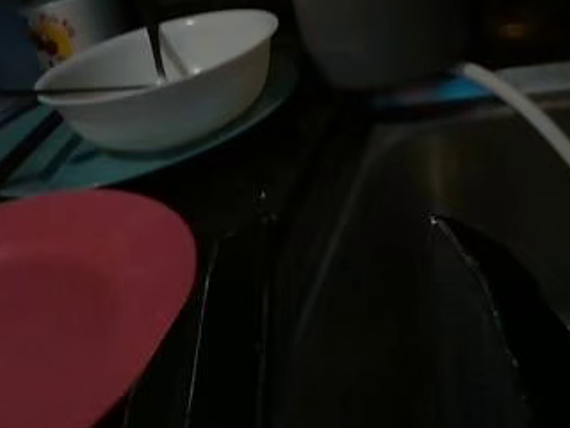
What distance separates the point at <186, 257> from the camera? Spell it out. Twenty-nine centimetres.
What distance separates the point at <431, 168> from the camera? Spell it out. Forty-six centimetres.
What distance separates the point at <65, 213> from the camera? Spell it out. Thirty-seven centimetres.
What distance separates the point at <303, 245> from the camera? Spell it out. Thirty-six centimetres.
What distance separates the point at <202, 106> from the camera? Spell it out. Forty-one centimetres.
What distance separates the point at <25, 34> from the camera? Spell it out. Sixty centimetres.
